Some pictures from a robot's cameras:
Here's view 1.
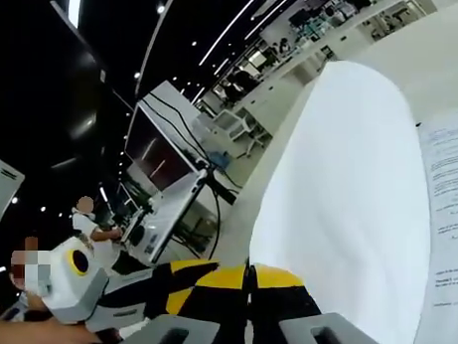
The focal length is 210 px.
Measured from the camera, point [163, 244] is 429 mm away.
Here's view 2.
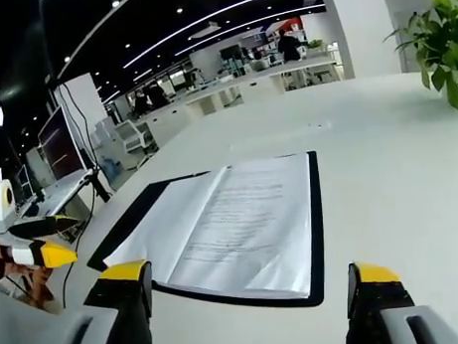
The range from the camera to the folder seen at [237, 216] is 322 mm.
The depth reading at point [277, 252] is 225 mm.
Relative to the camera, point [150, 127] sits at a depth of 2881 mm.
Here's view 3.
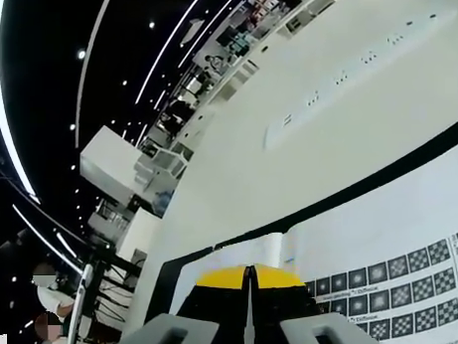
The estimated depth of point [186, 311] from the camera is 62 mm.
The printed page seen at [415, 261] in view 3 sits 49 mm from the camera.
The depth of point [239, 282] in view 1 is 89 mm.
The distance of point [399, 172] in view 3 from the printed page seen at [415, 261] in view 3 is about 54 mm.
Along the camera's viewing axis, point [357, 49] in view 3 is 193 mm out.
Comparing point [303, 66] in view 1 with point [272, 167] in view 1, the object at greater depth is point [303, 66] in view 1.
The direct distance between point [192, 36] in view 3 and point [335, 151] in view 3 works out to 6472 mm.
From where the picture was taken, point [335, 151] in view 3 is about 144 mm away.
